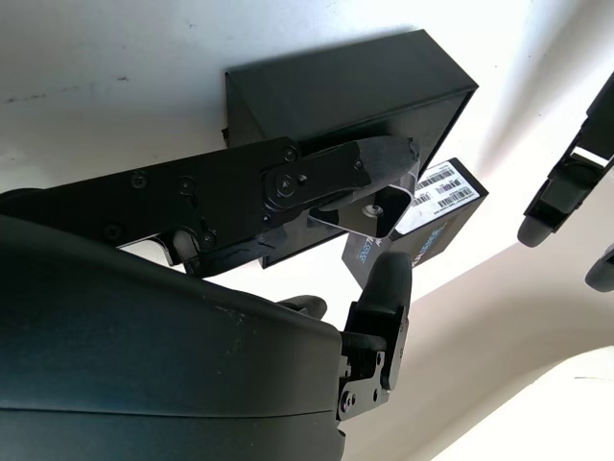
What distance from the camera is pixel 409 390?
0.72 meters

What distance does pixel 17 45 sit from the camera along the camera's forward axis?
0.308 ft

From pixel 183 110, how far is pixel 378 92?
0.07 m

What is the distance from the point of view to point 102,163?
13.3cm

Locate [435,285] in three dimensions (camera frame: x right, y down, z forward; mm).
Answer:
(232, 105, 730)

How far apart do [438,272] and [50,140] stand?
23.75 inches

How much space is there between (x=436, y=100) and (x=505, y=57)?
0.392 feet

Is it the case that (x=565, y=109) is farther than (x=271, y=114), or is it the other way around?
(x=565, y=109)

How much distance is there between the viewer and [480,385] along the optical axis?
0.75 metres

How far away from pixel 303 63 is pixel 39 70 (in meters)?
0.08

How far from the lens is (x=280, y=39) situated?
131 millimetres

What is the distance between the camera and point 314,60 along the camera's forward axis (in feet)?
0.44

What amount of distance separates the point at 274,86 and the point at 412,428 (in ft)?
2.40

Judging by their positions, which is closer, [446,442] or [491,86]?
[491,86]

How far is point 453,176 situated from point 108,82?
0.24 metres

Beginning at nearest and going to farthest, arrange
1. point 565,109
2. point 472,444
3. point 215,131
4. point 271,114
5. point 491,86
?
point 271,114 → point 215,131 → point 491,86 → point 565,109 → point 472,444

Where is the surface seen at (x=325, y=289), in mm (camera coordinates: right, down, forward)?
(11, 58, 376)

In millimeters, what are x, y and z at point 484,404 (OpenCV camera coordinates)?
(330, 338, 730)

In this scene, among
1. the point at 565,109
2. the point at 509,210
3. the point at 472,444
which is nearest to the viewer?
the point at 565,109

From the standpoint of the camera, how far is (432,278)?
64.6cm

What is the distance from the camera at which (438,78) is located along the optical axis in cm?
13.7

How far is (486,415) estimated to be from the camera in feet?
2.37

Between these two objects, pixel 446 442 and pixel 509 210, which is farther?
pixel 446 442
